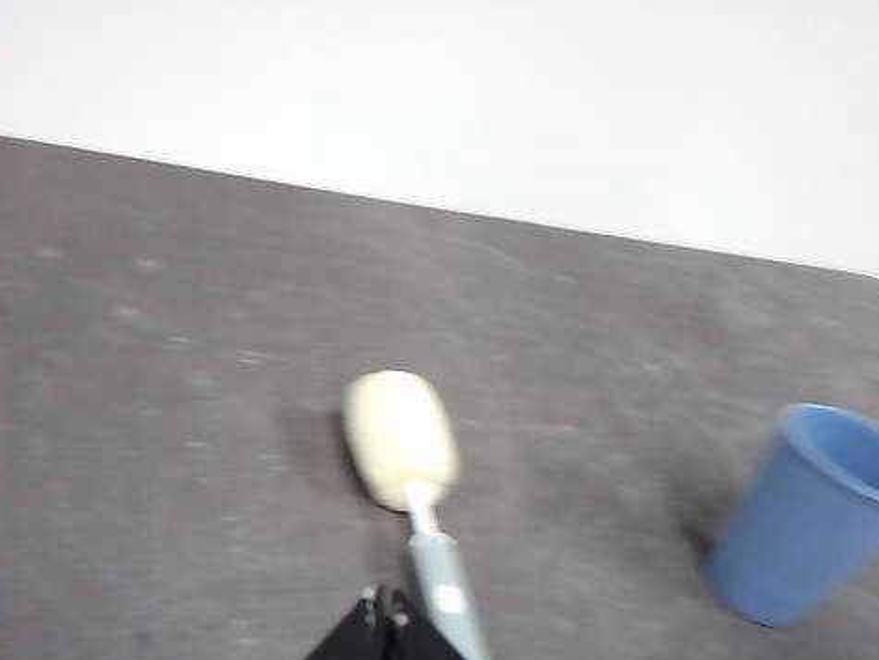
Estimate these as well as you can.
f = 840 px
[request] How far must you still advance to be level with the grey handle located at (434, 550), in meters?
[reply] 0.259 m or so.
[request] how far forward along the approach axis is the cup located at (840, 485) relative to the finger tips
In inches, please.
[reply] Approximately 10.5 in.
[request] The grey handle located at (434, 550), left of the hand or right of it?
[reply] Should be right.
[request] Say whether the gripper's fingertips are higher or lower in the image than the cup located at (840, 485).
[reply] The gripper's fingertips are lower in the image.
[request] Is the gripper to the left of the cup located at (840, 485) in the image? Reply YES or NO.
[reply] YES
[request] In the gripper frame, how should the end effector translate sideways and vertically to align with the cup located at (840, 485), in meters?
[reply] The alignment correction needed for the cup located at (840, 485) in the gripper's own frame is 0.222 m to the right and 0.090 m down.
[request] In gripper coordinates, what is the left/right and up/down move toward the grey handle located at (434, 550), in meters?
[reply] Move the gripper 0.025 m to the right and 0.122 m down.
